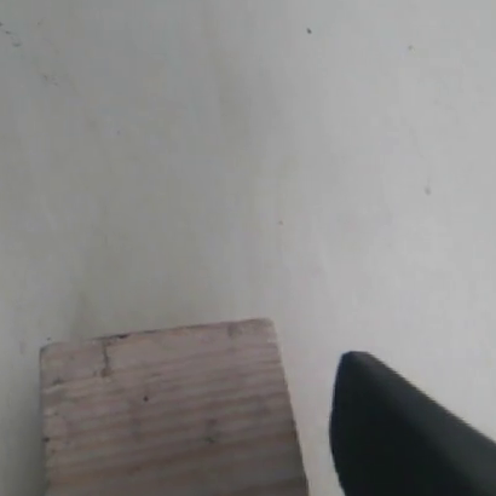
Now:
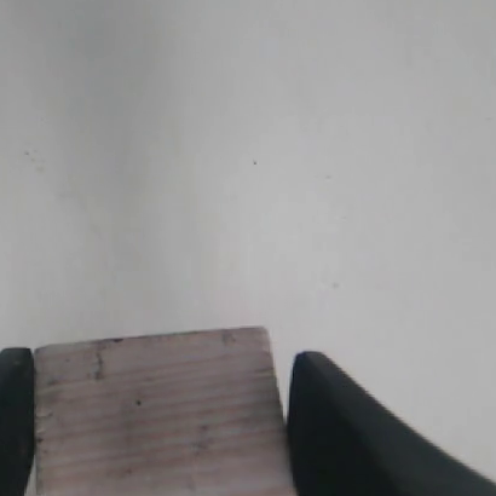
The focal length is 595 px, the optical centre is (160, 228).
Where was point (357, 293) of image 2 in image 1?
[451, 197]
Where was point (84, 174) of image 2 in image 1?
[72, 48]
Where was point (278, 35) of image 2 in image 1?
out of view
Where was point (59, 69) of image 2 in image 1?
out of view
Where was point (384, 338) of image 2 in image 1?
[491, 256]
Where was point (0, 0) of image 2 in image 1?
out of view
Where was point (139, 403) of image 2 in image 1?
on the gripper
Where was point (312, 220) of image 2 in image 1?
[386, 102]
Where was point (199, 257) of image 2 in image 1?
[230, 153]
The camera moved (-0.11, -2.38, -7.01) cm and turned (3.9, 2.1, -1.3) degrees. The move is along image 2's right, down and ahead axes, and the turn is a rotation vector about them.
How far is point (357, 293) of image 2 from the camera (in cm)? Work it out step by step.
Same point in image 1: (451, 197)
Lens distortion: small
Corrected for the turn = (451, 197) rotated by (-3.9, -2.1, 1.3) degrees = (424, 244)
Disparity in x = 424 - 357 = 67 px
Pixels from centre = 424 - 160 = 264 px
Depth = (focal length * move right - pixels from centre * move ahead) / disparity = (595 * (-0.11) - 264 * (-7.01)) / 67 = (-65.45 - (-1850.64)) / 67 = 1785.19 / 67 = 26.6 cm
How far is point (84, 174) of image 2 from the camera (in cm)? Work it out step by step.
Same point in image 1: (72, 48)
Lens distortion: small
Corrected for the turn = (72, 48) rotated by (-3.9, -2.1, 1.3) degrees = (55, 88)
Disparity in y = 88 - 174 = -86 px
Pixels from centre = 88 - 228 = -140 px
Depth = (focal length * move down - pixels from centre * move ahead) / disparity = (595 * (-2.38) - (-140) * (-7.01)) / (-86) = (-1416.1 - 981.4) / (-86) = -2397.5 / (-86) = 27.9 cm
